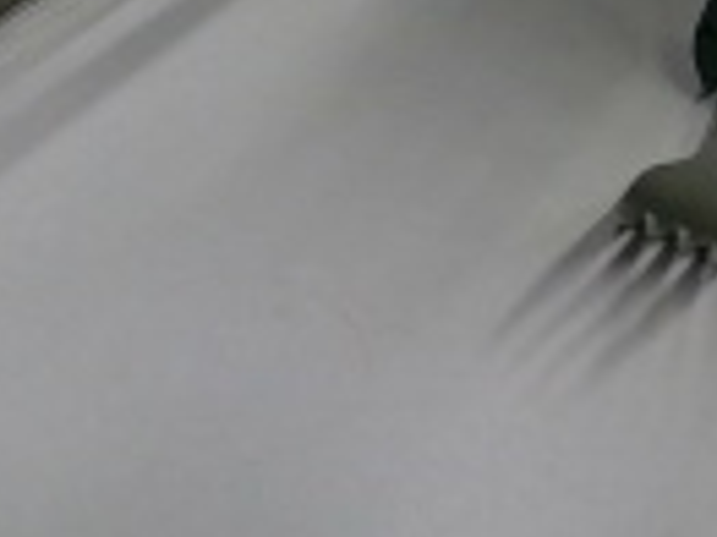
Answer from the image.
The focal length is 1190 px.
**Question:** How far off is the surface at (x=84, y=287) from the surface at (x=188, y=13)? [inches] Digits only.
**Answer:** 3.4

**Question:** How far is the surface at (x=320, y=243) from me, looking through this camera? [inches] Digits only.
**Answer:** 8.4

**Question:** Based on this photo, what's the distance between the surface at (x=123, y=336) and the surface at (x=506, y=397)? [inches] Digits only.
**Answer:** 2.5

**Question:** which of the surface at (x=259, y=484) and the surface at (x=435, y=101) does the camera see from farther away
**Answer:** surface at (x=435, y=101)

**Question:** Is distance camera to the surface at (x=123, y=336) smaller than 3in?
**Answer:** No

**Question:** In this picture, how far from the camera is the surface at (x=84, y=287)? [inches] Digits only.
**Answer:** 7.8

